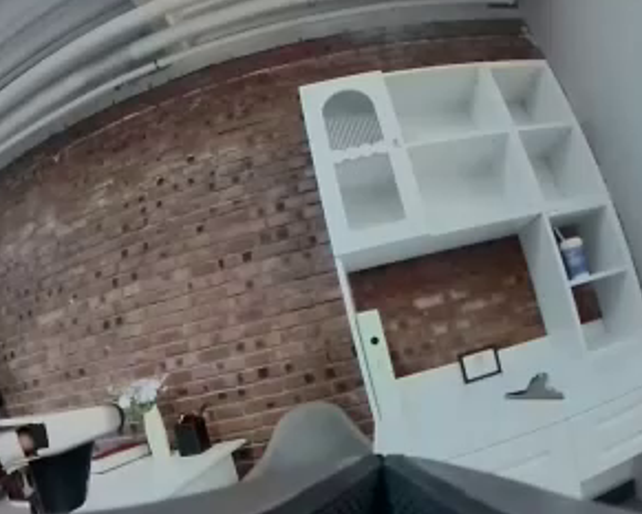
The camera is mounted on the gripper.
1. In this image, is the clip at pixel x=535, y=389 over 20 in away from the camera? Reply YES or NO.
YES
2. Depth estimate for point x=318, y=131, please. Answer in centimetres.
112.0 cm
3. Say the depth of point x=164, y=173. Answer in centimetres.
156.8 cm
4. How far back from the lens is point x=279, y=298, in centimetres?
133.0 cm
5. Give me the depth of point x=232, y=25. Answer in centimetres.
161.5 cm
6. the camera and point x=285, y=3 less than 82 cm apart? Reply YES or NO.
NO
